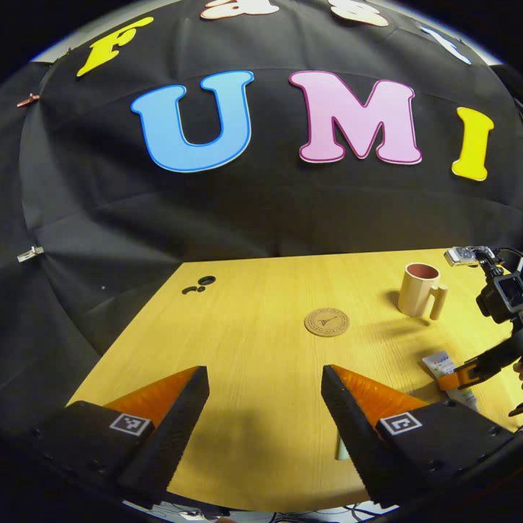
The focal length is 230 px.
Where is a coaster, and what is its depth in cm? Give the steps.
Position in the image: (327, 322)
Opposite edges: (303, 322), (349, 322)
Span in pixels = 349 - 303 = 46 px
Physical span ≈ 8.9 cm
Distance from the camera = focal length · physical span / span in pixels = 230 · 8.9 / 46 = 44.5 cm
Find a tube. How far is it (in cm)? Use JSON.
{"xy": [441, 362], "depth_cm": 25.9}
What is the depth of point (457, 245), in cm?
64.0
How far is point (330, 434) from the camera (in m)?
0.21
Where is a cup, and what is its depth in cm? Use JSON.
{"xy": [418, 290], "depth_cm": 37.2}
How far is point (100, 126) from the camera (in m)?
0.43
